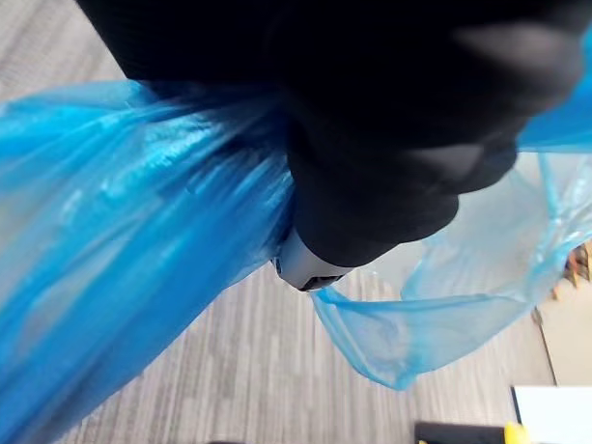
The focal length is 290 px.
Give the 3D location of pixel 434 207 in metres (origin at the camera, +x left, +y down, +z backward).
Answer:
(-0.038, -0.004, -0.079)

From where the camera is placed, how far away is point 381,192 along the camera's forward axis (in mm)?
73

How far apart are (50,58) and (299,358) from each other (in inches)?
40.30

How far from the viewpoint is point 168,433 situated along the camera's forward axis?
635 millimetres

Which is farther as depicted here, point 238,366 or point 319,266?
point 238,366

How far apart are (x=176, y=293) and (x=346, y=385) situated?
1.125m

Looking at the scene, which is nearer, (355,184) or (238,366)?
(355,184)

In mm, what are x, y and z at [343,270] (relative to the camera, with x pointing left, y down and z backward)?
(-19, 20, -117)

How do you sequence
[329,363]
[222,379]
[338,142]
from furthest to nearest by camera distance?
[329,363] > [222,379] > [338,142]

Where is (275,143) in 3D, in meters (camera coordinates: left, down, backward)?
(0.007, -0.028, -0.106)

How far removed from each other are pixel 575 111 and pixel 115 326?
8.43 inches

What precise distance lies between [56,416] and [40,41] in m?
0.883

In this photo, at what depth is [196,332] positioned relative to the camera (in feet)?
2.422

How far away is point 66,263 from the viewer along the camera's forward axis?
0.100 meters

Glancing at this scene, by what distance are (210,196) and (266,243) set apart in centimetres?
3.0

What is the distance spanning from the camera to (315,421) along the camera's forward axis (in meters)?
0.914

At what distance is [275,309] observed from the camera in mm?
925

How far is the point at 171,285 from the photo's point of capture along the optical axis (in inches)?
4.45

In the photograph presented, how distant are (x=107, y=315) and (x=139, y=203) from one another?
0.041 meters

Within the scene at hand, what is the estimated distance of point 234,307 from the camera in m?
0.826

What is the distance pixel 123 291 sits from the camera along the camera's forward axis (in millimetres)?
104

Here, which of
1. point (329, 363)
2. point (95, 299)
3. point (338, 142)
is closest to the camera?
point (338, 142)

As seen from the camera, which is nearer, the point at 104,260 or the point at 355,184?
the point at 355,184
